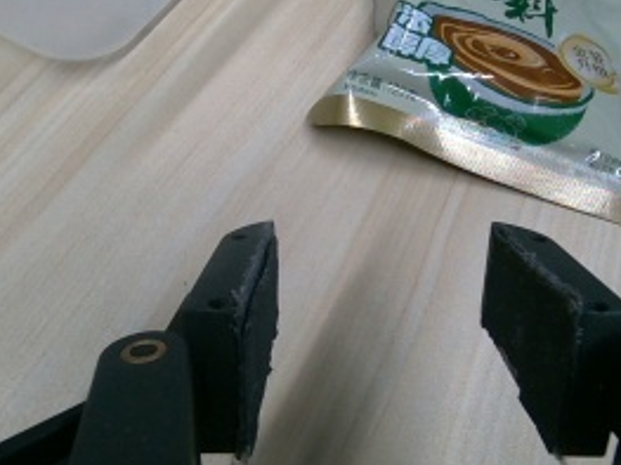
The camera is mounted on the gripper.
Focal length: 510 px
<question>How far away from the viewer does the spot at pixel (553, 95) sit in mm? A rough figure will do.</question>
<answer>about 172 mm</answer>
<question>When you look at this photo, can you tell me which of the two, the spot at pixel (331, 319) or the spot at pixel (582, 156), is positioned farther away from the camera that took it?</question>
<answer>the spot at pixel (582, 156)</answer>
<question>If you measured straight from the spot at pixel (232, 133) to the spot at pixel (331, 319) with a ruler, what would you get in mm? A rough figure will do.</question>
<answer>about 69 mm</answer>
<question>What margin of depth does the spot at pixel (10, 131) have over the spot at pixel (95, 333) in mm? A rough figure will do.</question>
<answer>about 23 mm</answer>
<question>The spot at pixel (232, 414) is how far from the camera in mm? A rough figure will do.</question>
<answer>about 75 mm</answer>
